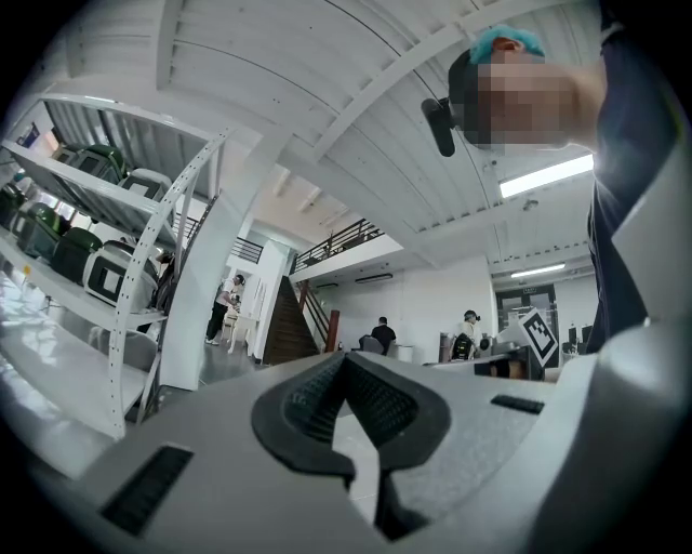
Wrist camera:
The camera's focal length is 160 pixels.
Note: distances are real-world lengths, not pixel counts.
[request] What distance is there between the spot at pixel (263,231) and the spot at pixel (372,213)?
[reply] It comes to 500.2 centimeters.
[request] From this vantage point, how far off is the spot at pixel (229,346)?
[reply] Roughly 274.7 centimeters.
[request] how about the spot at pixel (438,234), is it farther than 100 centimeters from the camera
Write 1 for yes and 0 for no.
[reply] 1
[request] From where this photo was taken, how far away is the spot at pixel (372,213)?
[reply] The camera is 184.0 centimeters from the spot at pixel (372,213).
